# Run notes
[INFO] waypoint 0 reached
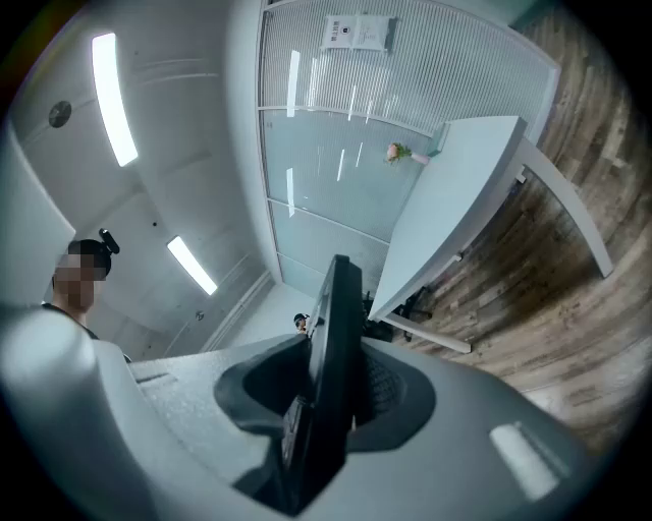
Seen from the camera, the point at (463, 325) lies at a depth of 0.87 metres.
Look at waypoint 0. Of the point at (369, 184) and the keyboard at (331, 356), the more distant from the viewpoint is the point at (369, 184).
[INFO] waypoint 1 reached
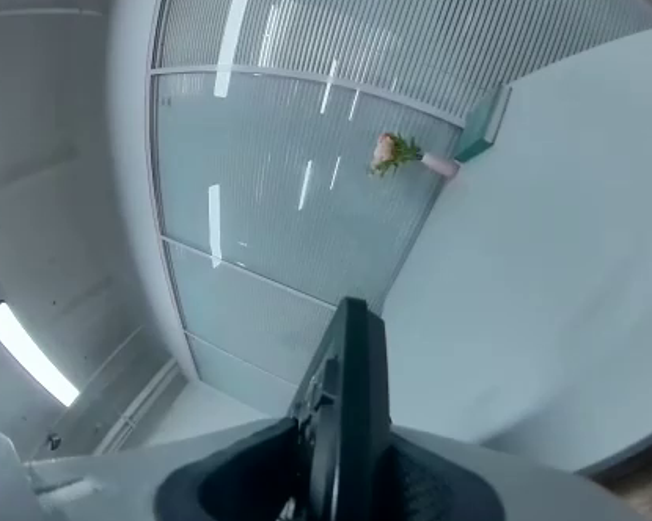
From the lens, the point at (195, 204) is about 1.39 metres away.
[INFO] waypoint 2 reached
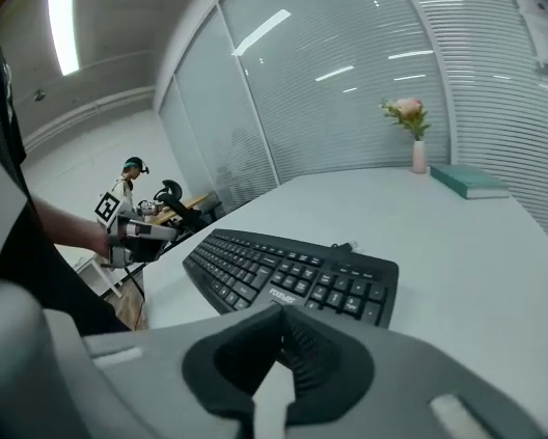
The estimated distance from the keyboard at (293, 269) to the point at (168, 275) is 0.36 metres.
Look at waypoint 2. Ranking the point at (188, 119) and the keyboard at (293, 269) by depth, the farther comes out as the point at (188, 119).
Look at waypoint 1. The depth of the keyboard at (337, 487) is 0.05 metres.
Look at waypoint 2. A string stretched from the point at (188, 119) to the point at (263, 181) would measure 1.34 metres.
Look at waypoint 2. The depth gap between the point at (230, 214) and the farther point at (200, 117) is 0.78 metres.
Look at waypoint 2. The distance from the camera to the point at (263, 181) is 1.32 metres.
